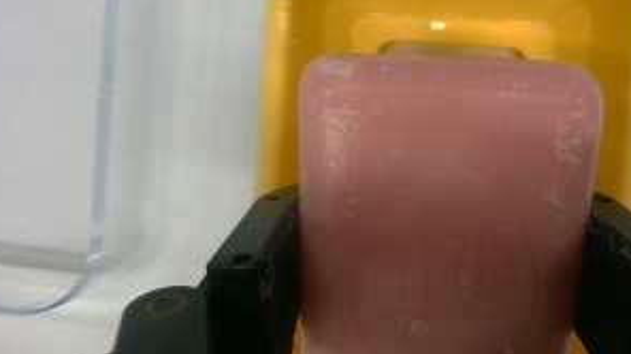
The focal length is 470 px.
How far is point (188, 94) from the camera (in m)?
0.149
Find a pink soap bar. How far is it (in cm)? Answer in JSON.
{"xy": [450, 141], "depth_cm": 7.5}
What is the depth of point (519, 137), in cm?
7.5
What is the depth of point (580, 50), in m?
0.125
